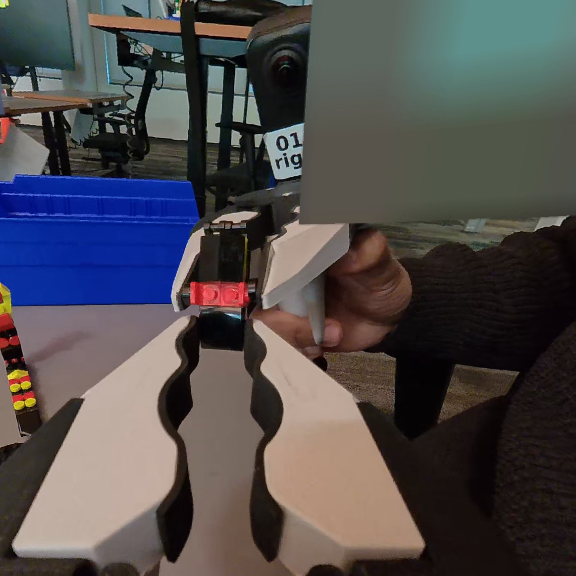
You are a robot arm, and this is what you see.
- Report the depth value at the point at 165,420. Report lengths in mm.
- The camera is 82 millimeters from the point at 165,420.
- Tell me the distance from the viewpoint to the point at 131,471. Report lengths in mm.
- Roughly 67 millimeters.
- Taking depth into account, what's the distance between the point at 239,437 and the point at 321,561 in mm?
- Around 249 millimeters, point to point.
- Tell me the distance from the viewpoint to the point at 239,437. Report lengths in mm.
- The camera is 296 millimeters from the point at 239,437.
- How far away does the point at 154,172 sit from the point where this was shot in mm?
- Its depth is about 4473 millimeters.
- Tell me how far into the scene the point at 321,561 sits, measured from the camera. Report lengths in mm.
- Depth: 61 millimeters.
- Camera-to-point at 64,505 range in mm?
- 59 millimeters or so.
